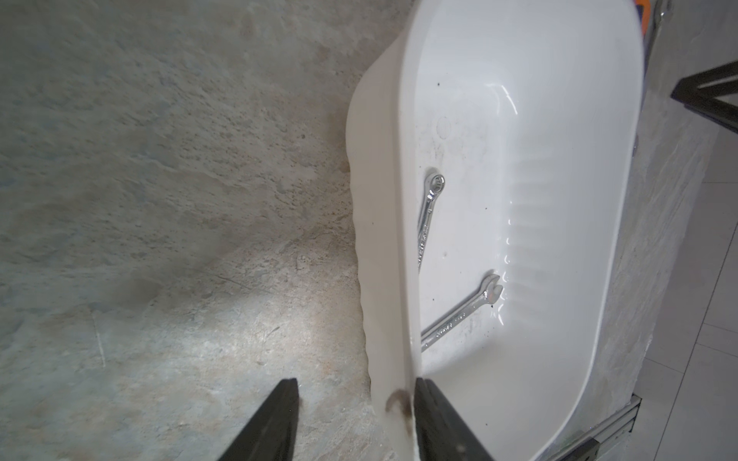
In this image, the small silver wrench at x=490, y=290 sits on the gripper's right.
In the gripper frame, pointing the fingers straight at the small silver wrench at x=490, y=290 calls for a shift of 4.0 in to the right and 1.5 in down.
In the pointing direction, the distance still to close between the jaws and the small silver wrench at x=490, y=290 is 3.9 in.
